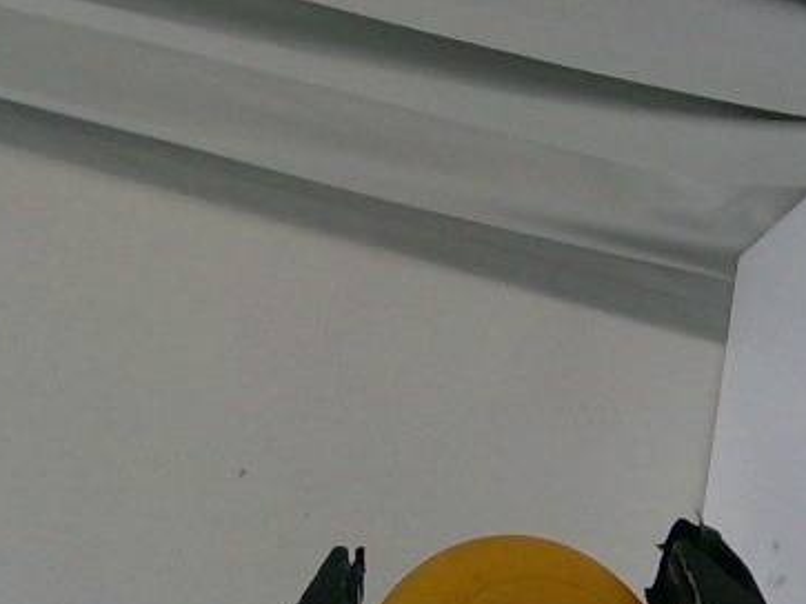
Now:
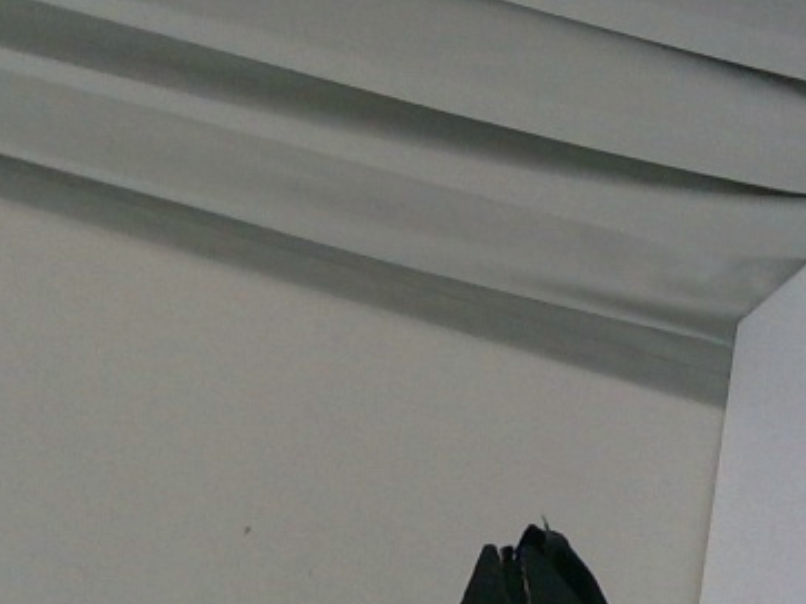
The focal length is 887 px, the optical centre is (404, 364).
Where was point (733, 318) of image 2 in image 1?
[734, 252]
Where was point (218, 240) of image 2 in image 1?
[207, 180]
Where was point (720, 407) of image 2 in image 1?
[720, 342]
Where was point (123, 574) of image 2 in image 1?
[119, 518]
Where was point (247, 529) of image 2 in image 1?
[243, 472]
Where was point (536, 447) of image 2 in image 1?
[534, 385]
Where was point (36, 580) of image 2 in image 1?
[32, 526]
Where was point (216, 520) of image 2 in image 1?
[211, 463]
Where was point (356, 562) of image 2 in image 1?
[354, 503]
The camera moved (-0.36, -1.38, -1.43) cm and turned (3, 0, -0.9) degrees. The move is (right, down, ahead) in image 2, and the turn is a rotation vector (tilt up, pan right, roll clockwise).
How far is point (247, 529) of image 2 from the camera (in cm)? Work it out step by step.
Match in image 1: (243, 472)
Lens distortion: small
Without the rotation = (243, 472) rotated by (-3, 0, 0.9) degrees = (240, 517)
Disparity in y = 517 - 529 = -12 px
Pixels from centre = 517 - 364 = 153 px
Depth = (focal length * move down - pixels from centre * move ahead) / disparity = (887 * (-1.38) - 153 * (-1.43)) / (-12) = (-1224.06 - (-218.79)) / (-12) = -1005.27 / (-12) = 83.8 cm
